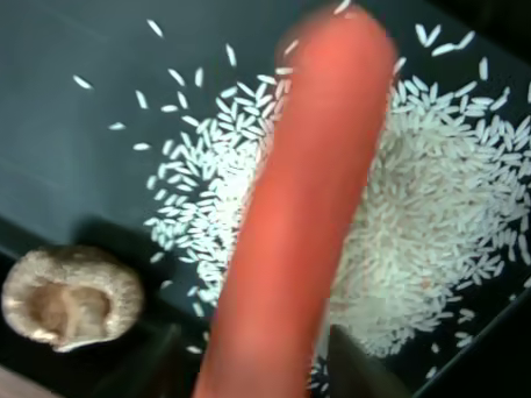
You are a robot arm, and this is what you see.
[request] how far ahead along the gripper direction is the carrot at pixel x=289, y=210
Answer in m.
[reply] Still 0.029 meters.
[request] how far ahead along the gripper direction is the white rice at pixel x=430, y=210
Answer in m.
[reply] Still 0.050 meters.
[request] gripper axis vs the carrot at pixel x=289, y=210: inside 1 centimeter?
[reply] no
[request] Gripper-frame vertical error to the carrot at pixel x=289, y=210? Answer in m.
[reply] Go 0.024 meters up.
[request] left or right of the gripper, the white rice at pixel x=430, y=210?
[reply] Right, that's it.
